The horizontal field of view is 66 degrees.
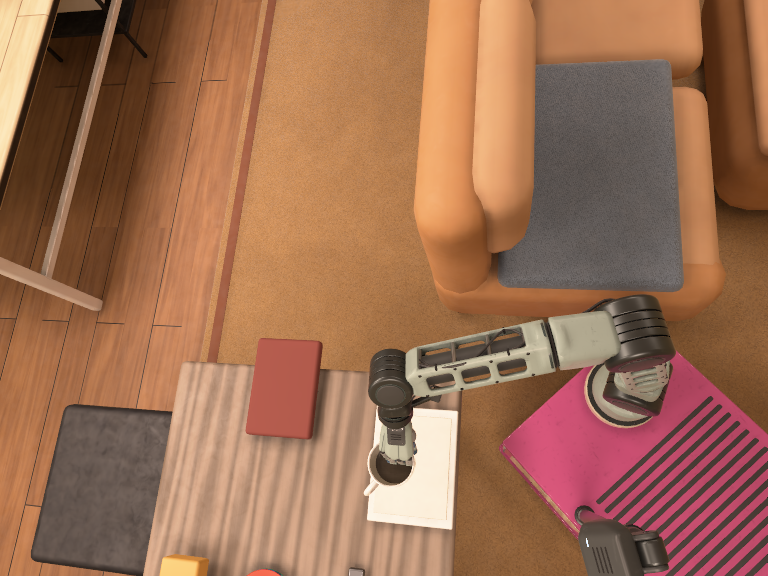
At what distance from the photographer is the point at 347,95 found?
107.99 inches

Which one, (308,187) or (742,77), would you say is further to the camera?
(308,187)

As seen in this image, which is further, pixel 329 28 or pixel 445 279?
pixel 329 28

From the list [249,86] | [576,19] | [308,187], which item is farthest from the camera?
[249,86]

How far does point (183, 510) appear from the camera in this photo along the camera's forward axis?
1.555 metres

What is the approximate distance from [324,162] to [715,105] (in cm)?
158.3

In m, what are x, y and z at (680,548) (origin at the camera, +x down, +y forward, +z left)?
(0.642, 1.454, -0.731)

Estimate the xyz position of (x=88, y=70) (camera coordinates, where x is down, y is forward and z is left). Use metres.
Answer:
(-1.144, 3.103, 1.555)

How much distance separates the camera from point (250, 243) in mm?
2609

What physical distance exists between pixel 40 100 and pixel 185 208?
3.726ft

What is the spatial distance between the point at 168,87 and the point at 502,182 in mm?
2272

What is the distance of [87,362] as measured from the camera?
8.538 ft

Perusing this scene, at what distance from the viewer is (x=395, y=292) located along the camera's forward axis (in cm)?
242.0

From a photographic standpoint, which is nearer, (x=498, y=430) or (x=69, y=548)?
(x=69, y=548)

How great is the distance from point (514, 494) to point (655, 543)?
1.331 m

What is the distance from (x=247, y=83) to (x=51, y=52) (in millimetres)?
1104

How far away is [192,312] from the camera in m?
2.581

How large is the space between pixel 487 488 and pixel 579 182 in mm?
1134

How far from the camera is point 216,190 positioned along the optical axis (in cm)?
274.2

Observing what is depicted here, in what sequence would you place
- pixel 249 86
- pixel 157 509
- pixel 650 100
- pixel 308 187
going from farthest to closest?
pixel 249 86, pixel 308 187, pixel 650 100, pixel 157 509

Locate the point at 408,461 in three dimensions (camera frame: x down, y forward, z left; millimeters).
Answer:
(329, 1118, -46)

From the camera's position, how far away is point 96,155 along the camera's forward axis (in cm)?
292.9

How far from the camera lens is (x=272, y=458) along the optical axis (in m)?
1.552
